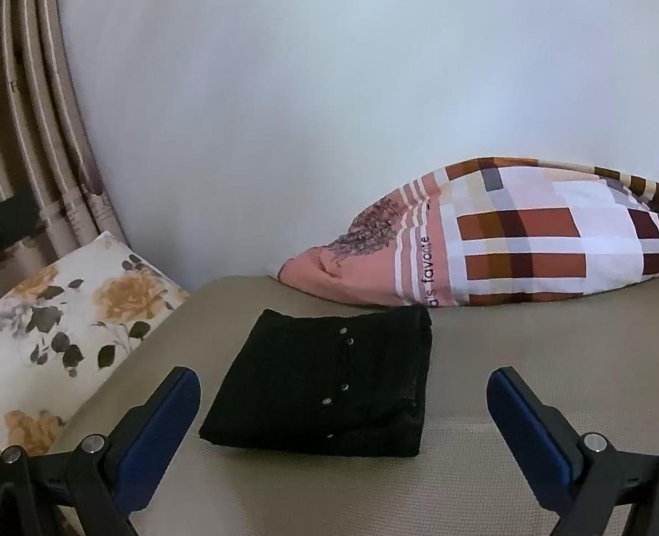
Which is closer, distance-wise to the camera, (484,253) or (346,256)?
(484,253)

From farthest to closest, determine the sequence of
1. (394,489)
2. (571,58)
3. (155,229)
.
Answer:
(155,229)
(571,58)
(394,489)

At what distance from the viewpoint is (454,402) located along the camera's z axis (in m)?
0.32

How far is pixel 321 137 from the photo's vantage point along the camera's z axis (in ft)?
2.04

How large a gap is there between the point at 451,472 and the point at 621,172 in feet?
1.79

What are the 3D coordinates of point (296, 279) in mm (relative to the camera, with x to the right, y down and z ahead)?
(-60, 21, 613)

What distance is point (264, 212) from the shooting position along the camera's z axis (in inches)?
29.83

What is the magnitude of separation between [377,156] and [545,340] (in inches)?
16.65

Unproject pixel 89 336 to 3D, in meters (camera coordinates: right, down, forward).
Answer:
(-0.484, 0.135, 0.558)

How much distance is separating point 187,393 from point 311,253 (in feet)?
1.74

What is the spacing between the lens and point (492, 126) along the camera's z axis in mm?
490

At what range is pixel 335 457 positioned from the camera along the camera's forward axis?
1.000 feet

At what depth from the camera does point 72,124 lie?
2.539 feet

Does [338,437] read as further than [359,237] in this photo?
No

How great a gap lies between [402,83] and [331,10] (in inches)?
7.52

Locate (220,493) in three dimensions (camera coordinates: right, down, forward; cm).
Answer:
(-11.7, 23.5, 29.0)

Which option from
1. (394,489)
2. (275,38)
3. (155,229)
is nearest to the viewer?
(394,489)

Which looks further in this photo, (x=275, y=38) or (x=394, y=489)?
(x=275, y=38)

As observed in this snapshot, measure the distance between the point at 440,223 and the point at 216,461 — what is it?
42.9 cm

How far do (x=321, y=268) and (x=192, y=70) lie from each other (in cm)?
54.0

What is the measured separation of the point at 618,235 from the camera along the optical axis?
0.34 m

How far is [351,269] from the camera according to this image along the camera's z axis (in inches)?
19.81

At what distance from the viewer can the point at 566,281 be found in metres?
0.37
